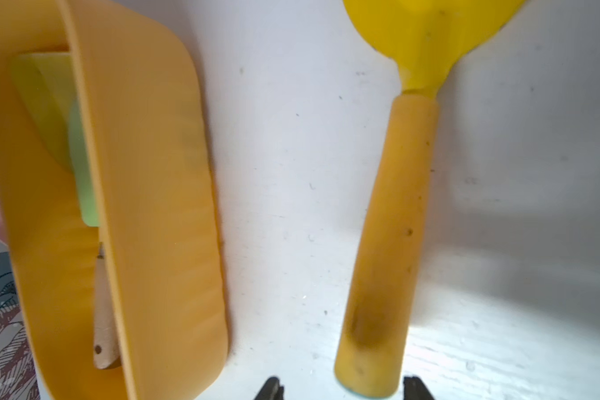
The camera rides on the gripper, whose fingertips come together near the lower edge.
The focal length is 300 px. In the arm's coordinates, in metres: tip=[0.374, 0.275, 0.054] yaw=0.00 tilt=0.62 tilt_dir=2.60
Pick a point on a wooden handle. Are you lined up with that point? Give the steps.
Wooden handle: at (372, 341)
Where the gripper would land if lowered vertically: (354, 375)
Offset right in the image ≈ 0.005 m
Offset up in the image ≈ 0.012 m
Image right, in the arm's axes = (cos(yaw), sin(yaw)) = (cos(0.00), sin(0.00)) = (1.000, 0.000)
Image up, in the arm's axes = (-sin(yaw), cos(yaw)) = (0.000, 1.000)
Move = offset right * image right + offset up * image up = 0.005 * (1.000, 0.000) + 0.012 * (0.000, 1.000) = (0.005, 0.012) m
Target = tip + move = (0.374, 0.275) + (0.005, 0.012) = (0.379, 0.287) m
Distance to move = sqrt(0.005^2 + 0.012^2) = 0.013 m
Lined up (within 0.02 m)? 0.013 < 0.02, so yes
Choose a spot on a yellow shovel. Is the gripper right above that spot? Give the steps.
Yellow shovel: at (426, 8)
Where the gripper would land if lowered vertically: (354, 375)
Offset right in the image ≈ 0.011 m
Offset up in the image ≈ 0.116 m
Image right, in the arm's axes = (cos(yaw), sin(yaw)) = (cos(0.00), sin(0.00)) = (1.000, 0.000)
Image up, in the arm's axes = (-sin(yaw), cos(yaw)) = (0.000, 1.000)
Move = offset right * image right + offset up * image up = 0.011 * (1.000, 0.000) + 0.116 * (0.000, 1.000) = (0.011, 0.116) m
Target = tip + move = (0.374, 0.275) + (0.011, 0.116) = (0.385, 0.391) m
Distance to move = sqrt(0.011^2 + 0.116^2) = 0.117 m
Lined up (within 0.02 m)? 0.117 >= 0.02, so no
